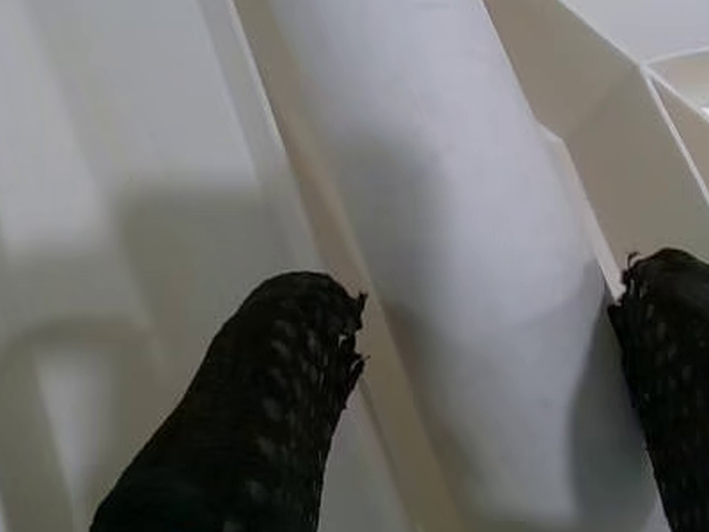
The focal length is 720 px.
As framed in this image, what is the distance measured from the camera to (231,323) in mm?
85

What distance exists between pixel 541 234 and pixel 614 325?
0.016 meters

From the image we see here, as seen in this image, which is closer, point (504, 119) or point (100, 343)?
point (504, 119)

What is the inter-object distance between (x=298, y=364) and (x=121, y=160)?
10.9cm

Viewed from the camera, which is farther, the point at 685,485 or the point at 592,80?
the point at 592,80

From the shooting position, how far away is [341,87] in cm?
10.7

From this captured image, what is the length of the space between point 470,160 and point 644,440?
1.68 inches

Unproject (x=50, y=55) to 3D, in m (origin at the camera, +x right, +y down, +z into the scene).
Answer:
(-0.073, -0.051, 0.178)

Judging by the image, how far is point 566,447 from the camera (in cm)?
8.8

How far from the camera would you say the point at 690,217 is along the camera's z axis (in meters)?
0.150

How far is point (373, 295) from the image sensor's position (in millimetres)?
108

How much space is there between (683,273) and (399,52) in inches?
1.93

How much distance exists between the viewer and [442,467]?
0.100m

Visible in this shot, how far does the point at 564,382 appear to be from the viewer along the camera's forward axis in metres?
0.088

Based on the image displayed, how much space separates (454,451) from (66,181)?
0.386 ft

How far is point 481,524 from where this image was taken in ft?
0.308

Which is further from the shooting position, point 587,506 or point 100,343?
point 100,343

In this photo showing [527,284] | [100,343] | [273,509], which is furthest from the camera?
[100,343]

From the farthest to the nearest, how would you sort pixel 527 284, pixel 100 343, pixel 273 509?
pixel 100 343, pixel 527 284, pixel 273 509

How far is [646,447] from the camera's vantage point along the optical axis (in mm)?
89

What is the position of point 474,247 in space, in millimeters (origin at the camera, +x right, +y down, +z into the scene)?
(16, -2, 92)

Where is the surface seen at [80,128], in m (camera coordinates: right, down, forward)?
(-0.064, -0.033, 0.174)

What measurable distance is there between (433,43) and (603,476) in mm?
63
